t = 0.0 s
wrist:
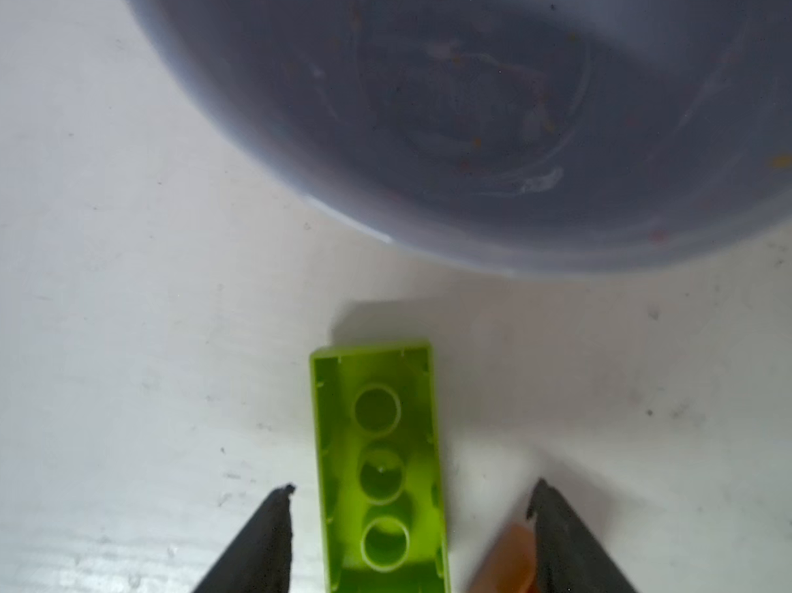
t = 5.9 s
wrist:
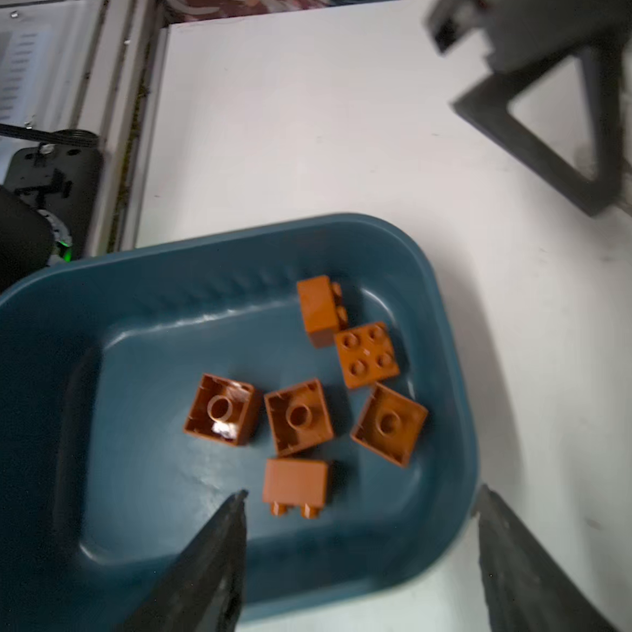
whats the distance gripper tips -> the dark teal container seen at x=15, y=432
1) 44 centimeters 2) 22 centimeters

2

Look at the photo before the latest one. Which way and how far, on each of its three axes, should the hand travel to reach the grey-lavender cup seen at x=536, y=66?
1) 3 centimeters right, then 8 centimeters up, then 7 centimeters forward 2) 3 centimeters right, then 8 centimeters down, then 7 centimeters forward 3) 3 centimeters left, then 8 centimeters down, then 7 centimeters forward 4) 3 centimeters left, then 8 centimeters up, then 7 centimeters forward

1

